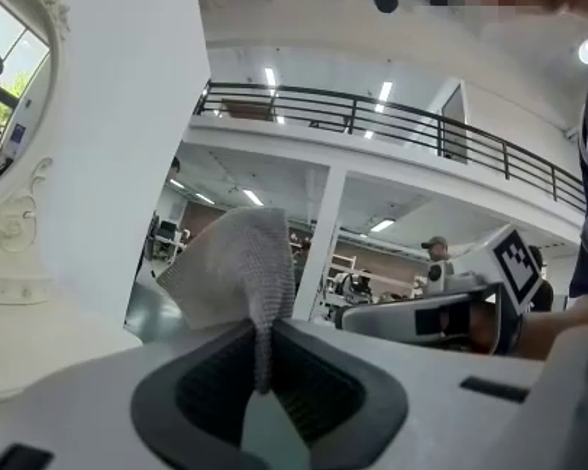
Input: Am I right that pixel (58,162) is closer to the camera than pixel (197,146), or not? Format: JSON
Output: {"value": true}
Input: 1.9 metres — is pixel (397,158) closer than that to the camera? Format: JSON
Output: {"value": false}
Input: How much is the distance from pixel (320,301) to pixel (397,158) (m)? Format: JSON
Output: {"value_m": 1.94}
